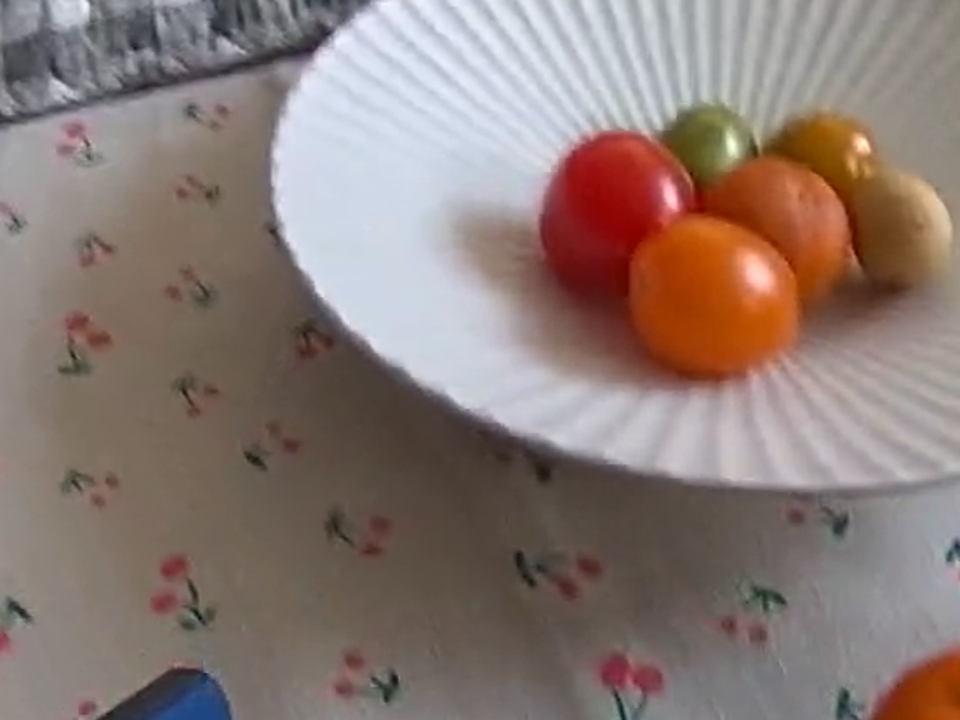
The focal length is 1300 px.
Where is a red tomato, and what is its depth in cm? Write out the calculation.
Location: (614, 188)
Edges: (554, 273), (660, 143)
Apparent size = sqrt((660 - 554)**2 + (273 - 143)**2) = 168 px
Actual size ~ 3.8 cm
Depth = focal length * actual size / apparent size = 1300 * 3.8 / 168 = 29.4 cm
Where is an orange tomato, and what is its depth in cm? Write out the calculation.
Location: (712, 291)
Edges: (674, 221), (748, 369)
Apparent size = sqrt((748 - 674)**2 + (369 - 221)**2) = 165 px
Actual size ~ 3.5 cm
Depth = focal length * actual size / apparent size = 1300 * 3.5 / 165 = 27.6 cm
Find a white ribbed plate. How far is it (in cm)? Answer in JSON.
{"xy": [432, 119], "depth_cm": 32.0}
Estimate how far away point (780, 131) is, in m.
0.32
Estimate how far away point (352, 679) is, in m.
0.24
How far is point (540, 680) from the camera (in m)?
0.24
